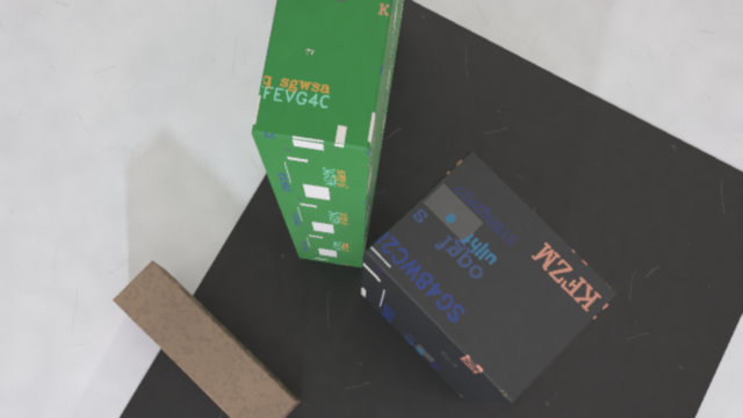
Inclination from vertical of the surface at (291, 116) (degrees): 90 degrees
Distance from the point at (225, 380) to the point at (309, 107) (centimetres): 21.1 cm
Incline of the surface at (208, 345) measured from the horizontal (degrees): 0 degrees
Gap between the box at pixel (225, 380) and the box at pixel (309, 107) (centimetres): 5.4 cm
